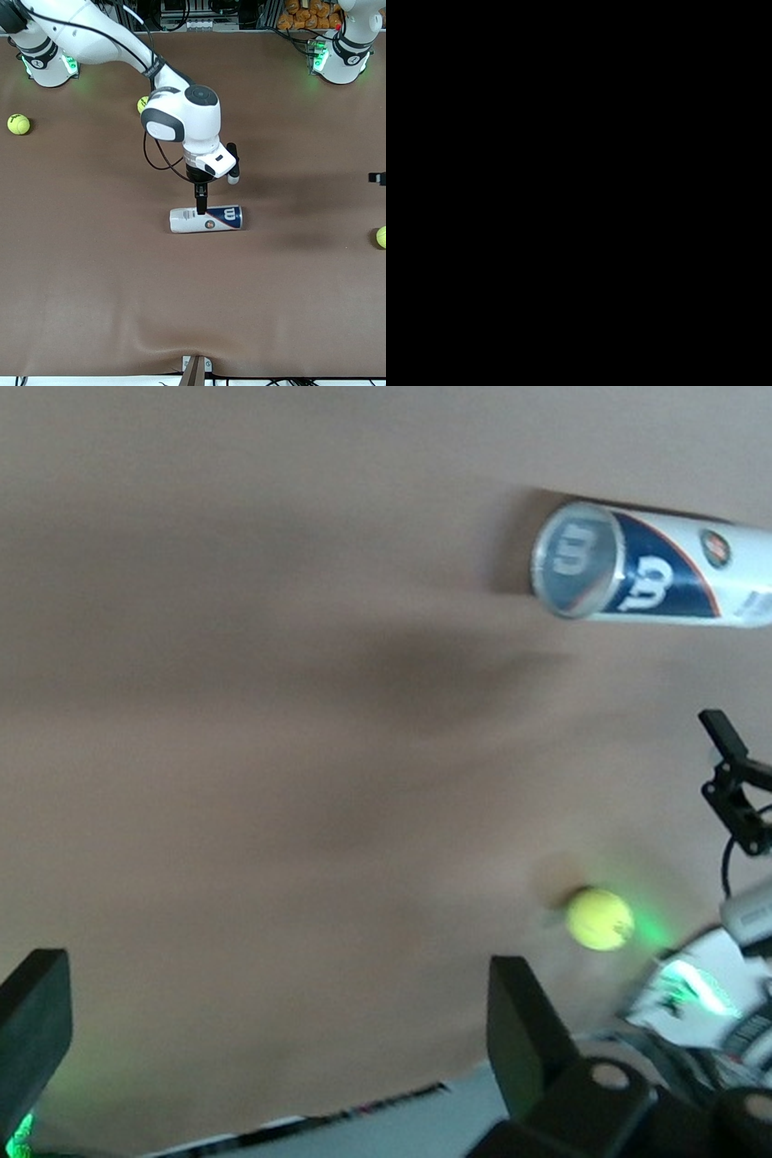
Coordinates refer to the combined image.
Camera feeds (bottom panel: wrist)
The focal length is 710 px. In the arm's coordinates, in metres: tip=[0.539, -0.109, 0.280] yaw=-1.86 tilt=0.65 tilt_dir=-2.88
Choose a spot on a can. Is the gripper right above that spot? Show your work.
Can: at (668, 573)
Where the gripper would land: (103, 549)
Offset right in the image ~ 0.340 m
Offset up in the image ~ -0.047 m
Image right, in the arm's axes = (cos(yaw), sin(yaw)) = (cos(-1.86), sin(-1.86)) = (-0.285, -0.958)
Image up, in the arm's axes = (-sin(yaw), cos(yaw)) = (0.958, -0.285)
Move = offset right * image right + offset up * image up = 0.340 * (-0.285, -0.958) + (-0.047) * (0.958, -0.285) = (-0.142, -0.312) m
Target = tip + move = (0.539, -0.109) + (-0.142, -0.312) = (0.397, -0.421) m
Length of the move = sqrt((-0.142)**2 + (-0.312)**2) = 0.343 m
Lined up (within 0.02 m)? 0.343 >= 0.02, so no
